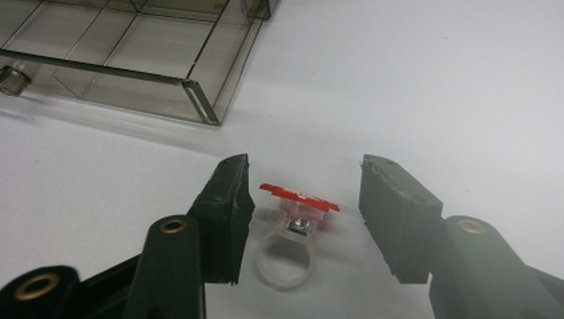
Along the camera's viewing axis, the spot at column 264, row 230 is 4.3 inches out.
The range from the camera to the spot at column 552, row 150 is 4.5 inches.
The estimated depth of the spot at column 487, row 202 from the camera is 4.2 inches.
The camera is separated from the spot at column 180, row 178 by 4.8 inches.
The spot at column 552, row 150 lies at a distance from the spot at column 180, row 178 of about 6.0 inches.
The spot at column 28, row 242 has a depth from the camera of 4.5 inches.
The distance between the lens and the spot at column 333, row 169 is 4.7 inches.
